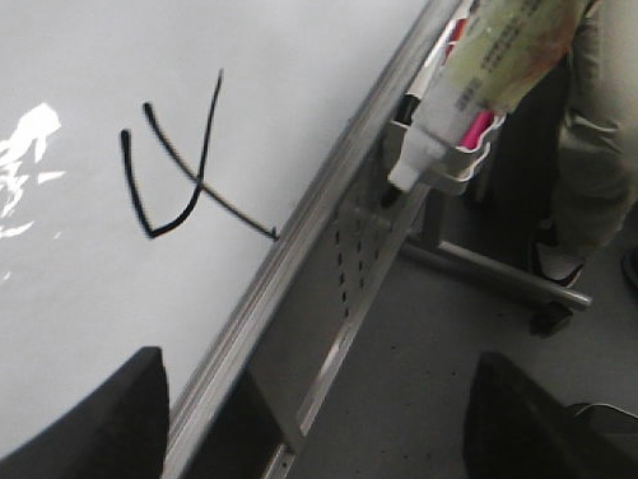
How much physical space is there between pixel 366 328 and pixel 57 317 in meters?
0.95

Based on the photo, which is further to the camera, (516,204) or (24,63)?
(516,204)

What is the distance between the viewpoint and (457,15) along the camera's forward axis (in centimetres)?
39.9

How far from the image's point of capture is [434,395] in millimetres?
1091

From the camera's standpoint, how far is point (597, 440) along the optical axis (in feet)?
0.28

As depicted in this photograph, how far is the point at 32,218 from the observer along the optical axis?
234mm

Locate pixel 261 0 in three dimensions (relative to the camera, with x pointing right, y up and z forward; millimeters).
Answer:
(-28, 116, 302)

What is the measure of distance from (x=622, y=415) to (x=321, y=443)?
465mm

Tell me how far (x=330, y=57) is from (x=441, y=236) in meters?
0.84

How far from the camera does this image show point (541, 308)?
3.742 feet

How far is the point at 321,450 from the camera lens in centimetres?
105.7

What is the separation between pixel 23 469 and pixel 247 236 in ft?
0.73

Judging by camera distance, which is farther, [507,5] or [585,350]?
[585,350]

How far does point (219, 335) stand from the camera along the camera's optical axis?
0.927 ft

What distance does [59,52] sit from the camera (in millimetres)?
240

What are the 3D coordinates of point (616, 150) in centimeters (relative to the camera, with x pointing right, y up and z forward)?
(36.1, 10.8, 76.3)

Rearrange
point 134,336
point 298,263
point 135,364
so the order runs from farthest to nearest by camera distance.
1. point 298,263
2. point 134,336
3. point 135,364

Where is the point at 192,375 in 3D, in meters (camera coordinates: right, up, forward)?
(-0.054, -0.058, 0.274)

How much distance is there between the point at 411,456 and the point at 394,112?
0.82m

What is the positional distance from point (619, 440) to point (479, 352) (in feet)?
1.15

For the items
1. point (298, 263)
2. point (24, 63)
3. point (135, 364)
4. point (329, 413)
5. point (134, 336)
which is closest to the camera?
point (135, 364)

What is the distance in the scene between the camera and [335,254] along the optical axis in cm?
55.7

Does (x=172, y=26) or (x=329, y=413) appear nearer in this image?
(x=172, y=26)
